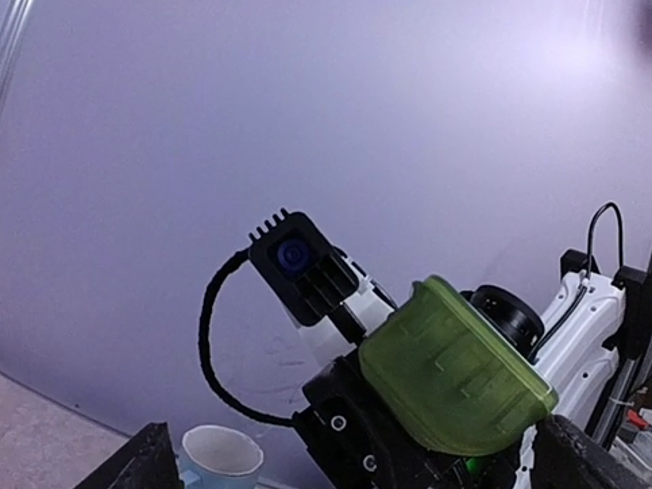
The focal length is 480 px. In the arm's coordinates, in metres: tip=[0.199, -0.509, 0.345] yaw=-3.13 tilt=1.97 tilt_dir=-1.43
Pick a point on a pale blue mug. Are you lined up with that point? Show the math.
Pale blue mug: at (219, 458)
Where the gripper would land if lowered straight down: (354, 449)
Offset right in the picture ≈ -0.073 m
Offset up in the picture ≈ 0.332 m
Picture right, in the arm's axes = (cos(yaw), sin(yaw)) = (cos(-3.13), sin(-3.13)) = (-1.000, -0.012)
Picture up, in the arm's axes = (-sin(yaw), cos(yaw)) = (0.012, -1.000)
Move = offset right · picture right + offset up · picture up = -0.073 · (-1.000, -0.012) + 0.332 · (0.012, -1.000) = (0.077, -0.331) m
Goal = tip + move = (0.199, -0.509) + (0.077, -0.331) = (0.276, -0.840) m
Distance to move = √(0.077² + (-0.331)²) = 0.340 m
Lined up (within 0.02 m)? 0.340 ≥ 0.02, so no
